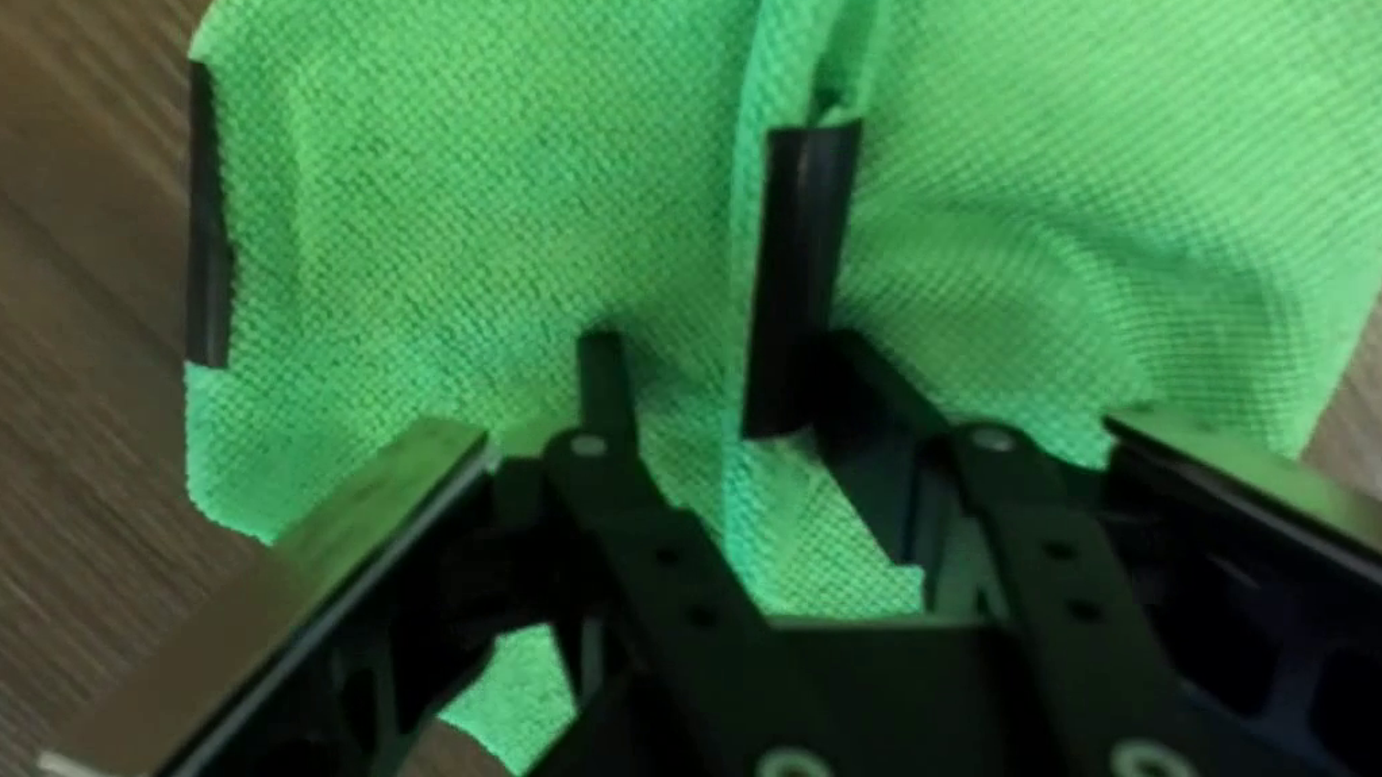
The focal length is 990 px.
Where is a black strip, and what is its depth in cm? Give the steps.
Pixel: (207, 241)
Edges: (208, 366), (212, 88)
Apparent size = √((212 − 208)² + (366 − 88)²) = 278 px
Actual size ≈ 4.3 cm
Distance = focal length × actual size ÷ apparent size = 990 × 4.3 ÷ 278 = 15.3 cm
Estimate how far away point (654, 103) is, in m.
0.147
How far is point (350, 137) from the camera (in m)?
0.151
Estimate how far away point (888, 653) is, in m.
0.092
